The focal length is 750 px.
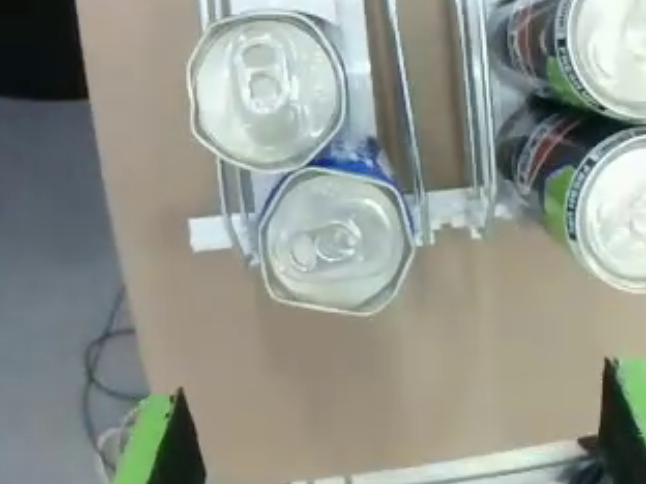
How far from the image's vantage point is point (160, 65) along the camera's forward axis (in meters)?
0.367

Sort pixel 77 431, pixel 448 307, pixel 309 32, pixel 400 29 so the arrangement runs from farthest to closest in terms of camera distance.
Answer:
pixel 77 431
pixel 448 307
pixel 400 29
pixel 309 32

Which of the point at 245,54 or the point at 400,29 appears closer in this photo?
the point at 245,54

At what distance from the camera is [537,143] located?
28.7cm

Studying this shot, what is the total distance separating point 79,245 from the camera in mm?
1357

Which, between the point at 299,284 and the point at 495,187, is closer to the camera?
the point at 299,284

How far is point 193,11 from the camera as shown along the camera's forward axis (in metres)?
0.360

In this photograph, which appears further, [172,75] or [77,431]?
[77,431]

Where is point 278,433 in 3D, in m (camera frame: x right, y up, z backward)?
(-0.026, -0.109, -0.415)

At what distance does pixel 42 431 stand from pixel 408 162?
51.94 inches

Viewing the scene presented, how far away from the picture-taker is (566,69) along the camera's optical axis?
22.4 cm

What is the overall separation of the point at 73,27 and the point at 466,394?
2.278ft

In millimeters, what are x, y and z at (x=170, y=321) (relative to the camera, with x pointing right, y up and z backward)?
(-83, -44, -400)

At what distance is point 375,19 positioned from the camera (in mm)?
356

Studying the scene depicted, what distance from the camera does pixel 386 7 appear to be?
0.354 m

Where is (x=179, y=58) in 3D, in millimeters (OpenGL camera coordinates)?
(-74, 91, -366)

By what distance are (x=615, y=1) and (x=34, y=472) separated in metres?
1.555

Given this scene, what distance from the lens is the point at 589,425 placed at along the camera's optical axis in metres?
0.409

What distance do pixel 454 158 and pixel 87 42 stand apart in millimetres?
198

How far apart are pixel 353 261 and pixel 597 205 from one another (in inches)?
3.21

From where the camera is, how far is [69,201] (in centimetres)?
134.0

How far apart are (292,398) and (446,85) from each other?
18.8 centimetres

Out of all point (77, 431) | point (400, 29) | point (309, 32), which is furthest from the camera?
point (77, 431)
